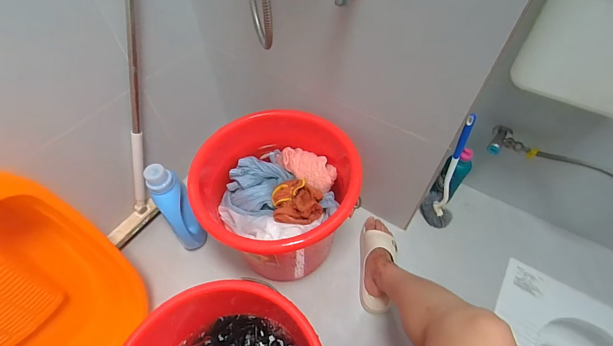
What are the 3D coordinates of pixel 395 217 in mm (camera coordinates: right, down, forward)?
(266, 133, 927)

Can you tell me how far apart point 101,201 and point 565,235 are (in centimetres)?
125.4

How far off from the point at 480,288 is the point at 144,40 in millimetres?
1078

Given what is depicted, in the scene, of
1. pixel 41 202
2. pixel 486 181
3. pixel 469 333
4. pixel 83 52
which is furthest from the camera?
pixel 486 181

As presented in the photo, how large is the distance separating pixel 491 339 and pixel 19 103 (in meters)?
0.884

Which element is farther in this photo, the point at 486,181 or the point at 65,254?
the point at 486,181

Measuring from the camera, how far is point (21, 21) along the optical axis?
1.802 ft

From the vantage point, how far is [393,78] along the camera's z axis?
1.076 metres

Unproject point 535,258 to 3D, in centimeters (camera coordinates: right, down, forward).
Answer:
(70.2, 26.2, 95.0)

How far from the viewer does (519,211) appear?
93.4cm

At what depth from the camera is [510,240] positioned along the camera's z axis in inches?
36.60

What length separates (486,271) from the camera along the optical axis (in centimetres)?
88.0

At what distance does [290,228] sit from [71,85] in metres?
0.542

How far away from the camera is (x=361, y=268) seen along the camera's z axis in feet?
2.791

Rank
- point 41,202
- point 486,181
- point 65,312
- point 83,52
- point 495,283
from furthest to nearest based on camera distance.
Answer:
point 486,181 > point 495,283 > point 65,312 > point 83,52 > point 41,202

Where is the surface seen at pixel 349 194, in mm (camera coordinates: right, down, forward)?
(86, 43, 620)

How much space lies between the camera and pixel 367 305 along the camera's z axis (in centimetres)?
80.0

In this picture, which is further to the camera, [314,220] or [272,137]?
[272,137]

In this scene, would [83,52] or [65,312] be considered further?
[65,312]

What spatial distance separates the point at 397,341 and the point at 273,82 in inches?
28.17

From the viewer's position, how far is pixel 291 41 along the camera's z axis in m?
0.764

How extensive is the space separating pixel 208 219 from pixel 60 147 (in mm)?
391

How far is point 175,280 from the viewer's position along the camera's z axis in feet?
2.831
